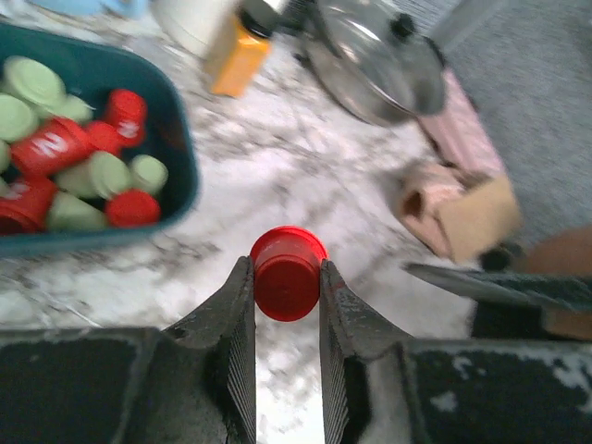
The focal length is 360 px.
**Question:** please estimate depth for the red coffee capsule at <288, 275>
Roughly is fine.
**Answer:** 13 cm

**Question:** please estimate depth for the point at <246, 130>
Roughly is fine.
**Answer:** 43 cm

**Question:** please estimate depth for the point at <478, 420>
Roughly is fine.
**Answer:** 3 cm

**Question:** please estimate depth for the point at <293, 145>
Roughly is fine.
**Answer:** 47 cm

